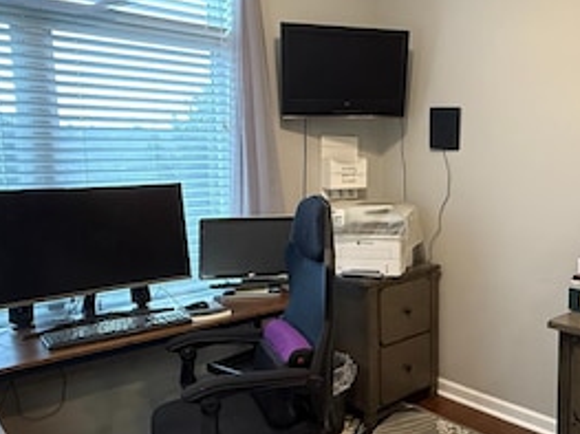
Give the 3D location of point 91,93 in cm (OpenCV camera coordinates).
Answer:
(-75, -51, 266)

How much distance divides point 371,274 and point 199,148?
3.31 ft

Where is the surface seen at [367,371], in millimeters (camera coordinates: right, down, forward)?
(405, 753, 2756)

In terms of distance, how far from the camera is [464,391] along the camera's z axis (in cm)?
290

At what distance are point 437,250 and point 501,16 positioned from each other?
1.26 meters

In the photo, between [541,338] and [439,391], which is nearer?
[541,338]

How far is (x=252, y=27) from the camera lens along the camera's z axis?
9.28ft

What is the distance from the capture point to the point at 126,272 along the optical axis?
2.46 meters

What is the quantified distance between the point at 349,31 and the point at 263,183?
90cm

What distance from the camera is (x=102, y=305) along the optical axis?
8.79ft

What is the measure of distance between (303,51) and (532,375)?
1958 mm

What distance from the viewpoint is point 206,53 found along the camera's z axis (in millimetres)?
2898

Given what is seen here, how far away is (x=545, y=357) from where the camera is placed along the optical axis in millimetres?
2470

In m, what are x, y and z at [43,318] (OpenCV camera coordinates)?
(-0.88, 0.39, 2.54)

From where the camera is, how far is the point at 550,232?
2.42 meters

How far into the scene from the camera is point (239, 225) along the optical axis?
2759mm

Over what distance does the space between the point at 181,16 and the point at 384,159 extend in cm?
128

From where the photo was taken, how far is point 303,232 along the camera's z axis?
212 cm

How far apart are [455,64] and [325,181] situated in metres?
0.94
